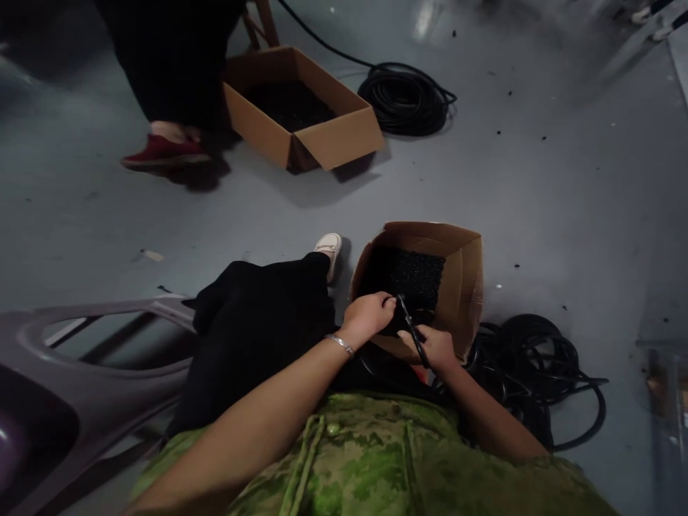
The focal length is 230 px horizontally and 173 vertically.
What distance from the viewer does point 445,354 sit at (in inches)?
14.05

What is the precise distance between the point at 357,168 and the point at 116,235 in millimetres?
860

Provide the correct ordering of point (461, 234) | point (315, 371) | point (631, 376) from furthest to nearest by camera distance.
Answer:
point (631, 376), point (461, 234), point (315, 371)

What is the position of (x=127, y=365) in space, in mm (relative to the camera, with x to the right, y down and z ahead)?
(-563, 390, 799)

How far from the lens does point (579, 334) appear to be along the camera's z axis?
2.660 feet

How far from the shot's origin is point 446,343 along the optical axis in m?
0.370

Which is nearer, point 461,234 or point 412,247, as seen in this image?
point 461,234

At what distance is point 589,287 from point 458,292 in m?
0.914

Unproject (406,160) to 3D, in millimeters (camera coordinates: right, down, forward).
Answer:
(295, -605, 1031)

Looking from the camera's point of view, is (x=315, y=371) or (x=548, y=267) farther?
(x=548, y=267)

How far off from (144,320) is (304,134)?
0.874m

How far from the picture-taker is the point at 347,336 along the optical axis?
31.4cm

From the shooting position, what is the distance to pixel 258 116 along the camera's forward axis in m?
0.813

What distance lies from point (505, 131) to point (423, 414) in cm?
162.4

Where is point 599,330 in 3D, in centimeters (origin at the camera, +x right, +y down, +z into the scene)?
(120.1, 46.0, 81.1)

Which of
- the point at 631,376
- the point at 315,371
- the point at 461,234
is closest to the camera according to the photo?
the point at 315,371

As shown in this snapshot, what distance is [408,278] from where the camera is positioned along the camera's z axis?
2.574ft

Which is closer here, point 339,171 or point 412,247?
point 412,247

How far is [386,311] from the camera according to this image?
0.355 meters

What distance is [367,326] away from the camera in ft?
1.065

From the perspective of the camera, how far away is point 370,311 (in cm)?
34.5

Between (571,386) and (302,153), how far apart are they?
151.3 cm

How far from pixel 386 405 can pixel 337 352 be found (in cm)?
10.7
